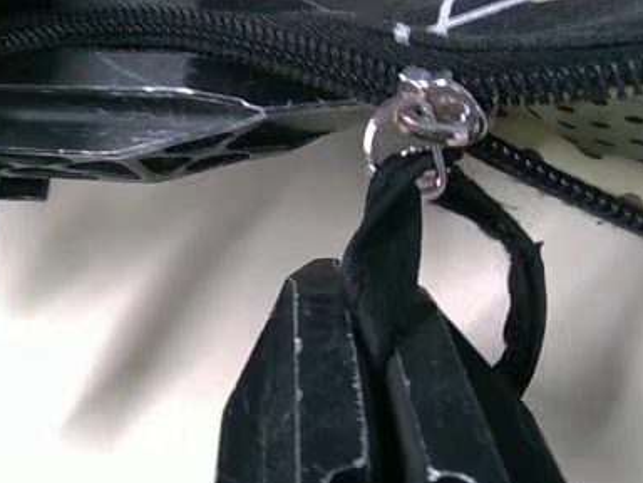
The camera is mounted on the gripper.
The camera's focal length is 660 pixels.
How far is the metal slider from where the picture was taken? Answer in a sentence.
I'd estimate 80 mm.

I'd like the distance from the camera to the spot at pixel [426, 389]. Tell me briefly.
Estimated at 67 mm.

